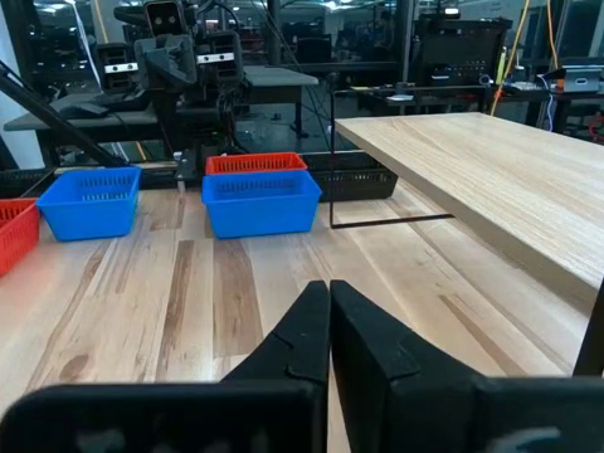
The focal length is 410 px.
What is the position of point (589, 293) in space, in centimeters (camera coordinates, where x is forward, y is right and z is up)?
(16.2, 11.3, -2.7)

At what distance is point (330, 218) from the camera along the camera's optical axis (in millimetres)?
595

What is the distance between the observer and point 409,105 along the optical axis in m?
2.50

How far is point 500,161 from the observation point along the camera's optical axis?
0.33m

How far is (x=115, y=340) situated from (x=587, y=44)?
5283 mm

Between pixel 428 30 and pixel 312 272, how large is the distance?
2350mm

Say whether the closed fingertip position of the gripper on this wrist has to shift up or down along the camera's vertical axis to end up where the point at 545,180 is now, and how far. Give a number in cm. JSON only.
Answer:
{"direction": "up", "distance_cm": 5.1}

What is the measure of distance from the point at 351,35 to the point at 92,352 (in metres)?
4.39

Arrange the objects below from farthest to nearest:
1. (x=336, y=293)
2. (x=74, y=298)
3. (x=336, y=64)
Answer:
1. (x=336, y=64)
2. (x=74, y=298)
3. (x=336, y=293)

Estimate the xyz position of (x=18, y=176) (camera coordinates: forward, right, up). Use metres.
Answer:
(0.681, -0.485, 0.085)

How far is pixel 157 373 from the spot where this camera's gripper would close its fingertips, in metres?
0.26

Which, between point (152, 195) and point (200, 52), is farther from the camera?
point (152, 195)

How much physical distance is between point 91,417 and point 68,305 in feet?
1.43

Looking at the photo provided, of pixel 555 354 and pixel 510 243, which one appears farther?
pixel 555 354

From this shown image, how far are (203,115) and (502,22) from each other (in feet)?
7.79

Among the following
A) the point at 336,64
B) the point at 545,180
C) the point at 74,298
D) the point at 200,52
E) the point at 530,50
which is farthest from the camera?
the point at 336,64

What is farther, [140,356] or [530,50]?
[530,50]

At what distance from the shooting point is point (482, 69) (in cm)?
247.7

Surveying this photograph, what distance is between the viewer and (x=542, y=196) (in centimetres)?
25.3

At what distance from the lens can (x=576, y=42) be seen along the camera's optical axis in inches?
164.79

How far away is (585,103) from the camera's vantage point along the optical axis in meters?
3.05

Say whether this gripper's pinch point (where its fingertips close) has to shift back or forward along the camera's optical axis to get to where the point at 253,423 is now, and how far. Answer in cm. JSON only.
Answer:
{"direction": "back", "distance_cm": 7.4}

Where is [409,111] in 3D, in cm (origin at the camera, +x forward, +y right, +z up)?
(254.7, 66.4, 71.3)

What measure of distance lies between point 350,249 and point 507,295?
0.18m

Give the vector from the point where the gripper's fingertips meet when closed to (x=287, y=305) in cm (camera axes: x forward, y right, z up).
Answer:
(29.5, -2.2, -5.9)

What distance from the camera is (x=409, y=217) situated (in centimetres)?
61.0

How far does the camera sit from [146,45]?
0.52m
